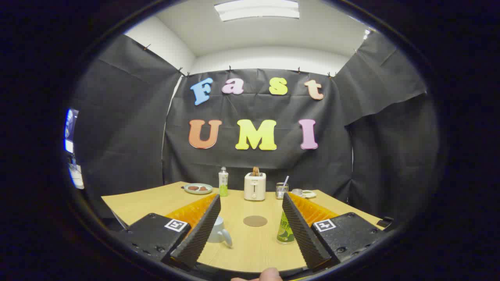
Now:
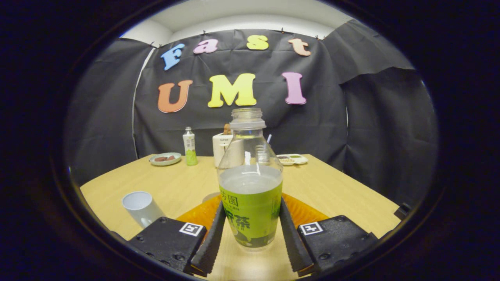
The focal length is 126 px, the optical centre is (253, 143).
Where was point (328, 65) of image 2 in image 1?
[337, 108]
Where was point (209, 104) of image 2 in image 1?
[236, 146]
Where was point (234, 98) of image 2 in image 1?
[258, 142]
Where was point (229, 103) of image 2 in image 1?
[253, 147]
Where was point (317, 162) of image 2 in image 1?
[324, 196]
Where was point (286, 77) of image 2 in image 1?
[301, 124]
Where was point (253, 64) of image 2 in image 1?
[275, 110]
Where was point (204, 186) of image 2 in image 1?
[240, 213]
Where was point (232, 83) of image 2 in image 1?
[256, 129]
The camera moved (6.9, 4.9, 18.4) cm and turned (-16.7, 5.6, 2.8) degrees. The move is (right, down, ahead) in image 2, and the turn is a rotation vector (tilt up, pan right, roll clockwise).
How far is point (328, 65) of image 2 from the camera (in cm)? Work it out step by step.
In image 1: (337, 108)
Lens distortion: too large to triangulate
Depth ≈ 67.8 cm
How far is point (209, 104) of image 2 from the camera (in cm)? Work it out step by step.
In image 1: (236, 146)
Lens distortion: too large to triangulate
Depth ≈ 79.9 cm
